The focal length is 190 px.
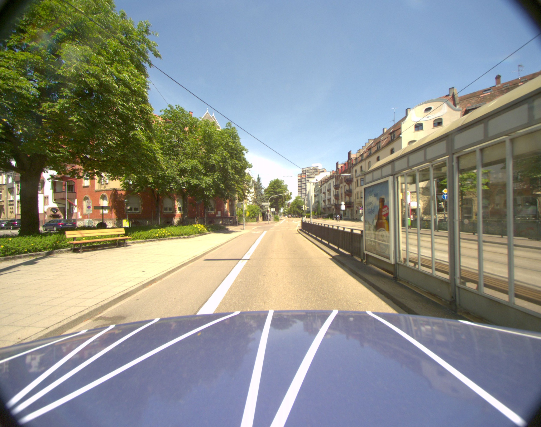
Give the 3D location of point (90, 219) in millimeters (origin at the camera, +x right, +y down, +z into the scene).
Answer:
(-25243, 574, 26468)

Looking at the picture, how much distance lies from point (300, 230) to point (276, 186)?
36425 millimetres

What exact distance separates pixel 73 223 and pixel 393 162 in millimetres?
34696

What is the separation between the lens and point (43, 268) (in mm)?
5793

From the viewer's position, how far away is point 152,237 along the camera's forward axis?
421 inches

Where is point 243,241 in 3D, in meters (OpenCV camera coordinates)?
(-1.97, 1.77, 13.12)

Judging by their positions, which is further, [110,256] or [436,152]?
[110,256]

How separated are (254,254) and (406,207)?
245 inches

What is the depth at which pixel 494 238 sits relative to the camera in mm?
10449

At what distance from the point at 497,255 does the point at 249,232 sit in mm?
17216

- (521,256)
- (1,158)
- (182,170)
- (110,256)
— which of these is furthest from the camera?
(182,170)

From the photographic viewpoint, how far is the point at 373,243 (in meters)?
4.69

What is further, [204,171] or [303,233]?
[204,171]

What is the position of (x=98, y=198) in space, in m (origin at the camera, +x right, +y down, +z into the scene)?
(-23.82, -2.40, 26.10)

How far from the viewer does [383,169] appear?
4593mm

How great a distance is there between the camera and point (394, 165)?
3839mm

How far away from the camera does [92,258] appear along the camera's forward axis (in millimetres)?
7076

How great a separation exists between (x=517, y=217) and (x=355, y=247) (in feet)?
13.6

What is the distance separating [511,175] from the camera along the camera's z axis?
1.97m

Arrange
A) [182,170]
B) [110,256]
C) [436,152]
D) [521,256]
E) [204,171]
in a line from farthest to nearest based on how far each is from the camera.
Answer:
[204,171] → [182,170] → [110,256] → [436,152] → [521,256]

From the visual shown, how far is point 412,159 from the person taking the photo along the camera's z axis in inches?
134

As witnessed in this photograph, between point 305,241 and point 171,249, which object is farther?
point 305,241

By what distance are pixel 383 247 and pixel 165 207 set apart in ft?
104
